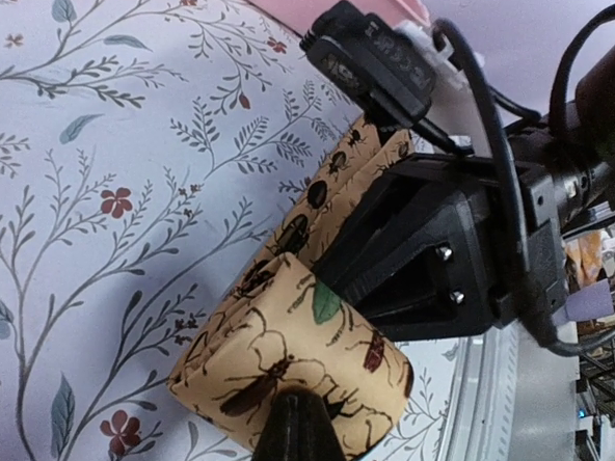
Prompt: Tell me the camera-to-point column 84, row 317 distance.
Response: About 10.5 cm

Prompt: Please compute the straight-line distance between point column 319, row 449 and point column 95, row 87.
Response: About 16.7 cm

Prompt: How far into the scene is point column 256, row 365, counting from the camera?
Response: About 8.8 cm

